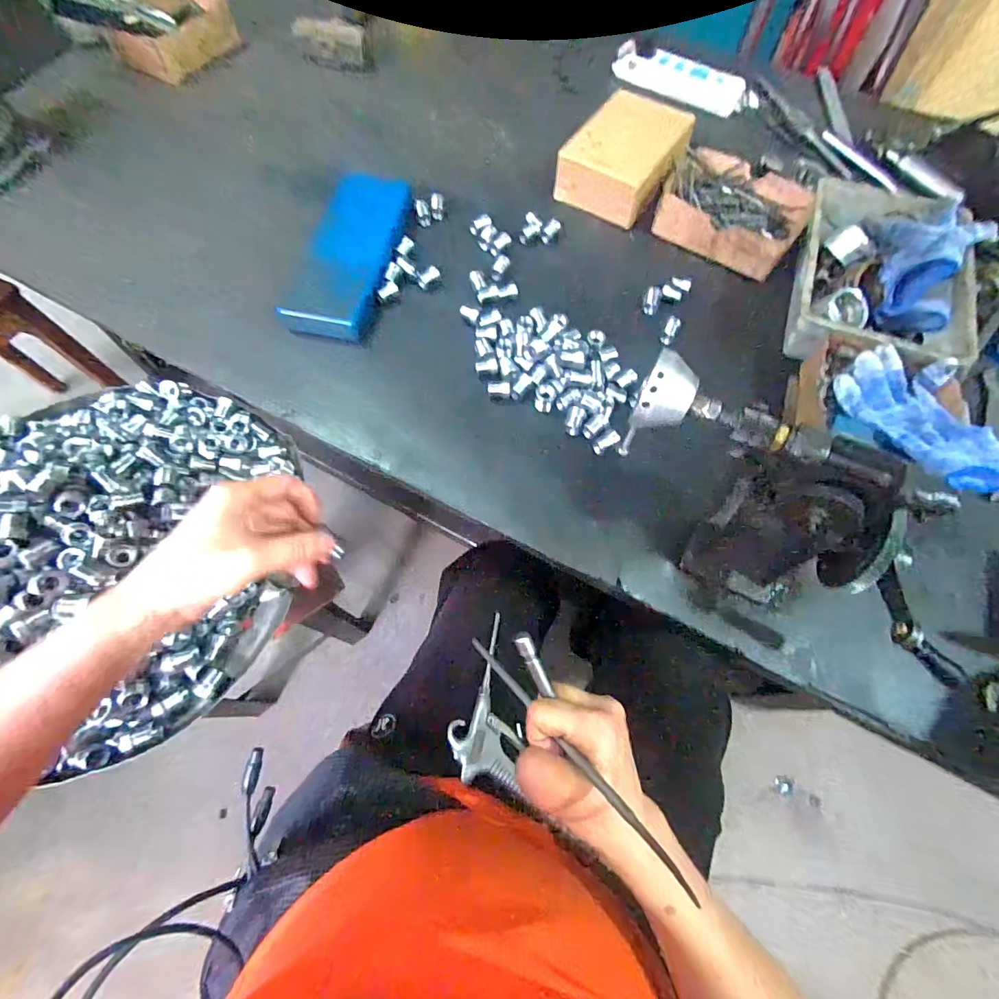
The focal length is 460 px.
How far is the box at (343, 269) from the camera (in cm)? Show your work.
Endpoints: (391, 179), (313, 336)
Real span ≈ 21.2 cm
Apparent span = √((391 - 313)² + (336 - 179)²) = 175 px
Distance from the camera = focal length · real span / apparent span = 460 · 21.2 / 175 = 55.7 cm
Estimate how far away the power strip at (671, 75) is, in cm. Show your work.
Endpoints: (615, 57), (744, 102)
Real span ≈ 21.7 cm
Apparent span = √((744 - 615)² + (102 - 57)²) = 137 px
Distance from the camera = focal length · real span / apparent span = 460 · 21.7 / 137 = 72.9 cm
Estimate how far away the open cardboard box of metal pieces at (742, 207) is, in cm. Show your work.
Endpoints: (664, 182), (795, 242)
Real span ≈ 18.5 cm
Apparent span = √((795 - 664)² + (242 - 182)²) = 144 px
Distance from the camera = focal length · real span / apparent span = 460 · 18.5 / 144 = 59.1 cm
